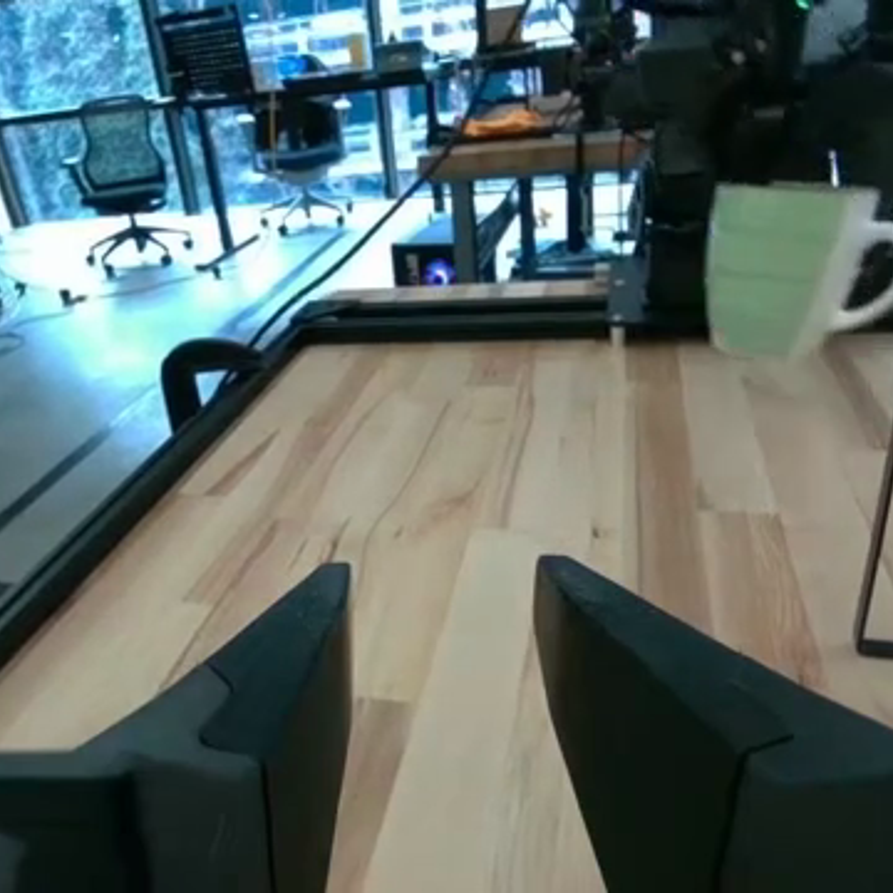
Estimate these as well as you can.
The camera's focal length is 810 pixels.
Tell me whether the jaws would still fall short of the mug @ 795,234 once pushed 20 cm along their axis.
yep
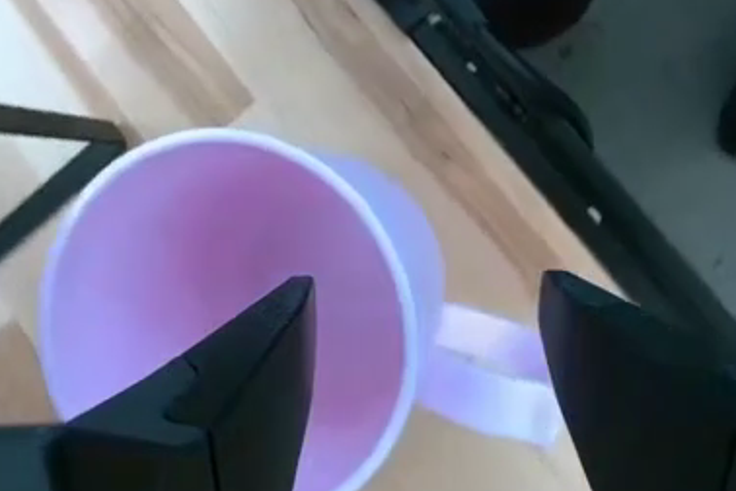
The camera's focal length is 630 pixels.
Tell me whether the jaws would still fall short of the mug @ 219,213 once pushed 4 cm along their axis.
yep
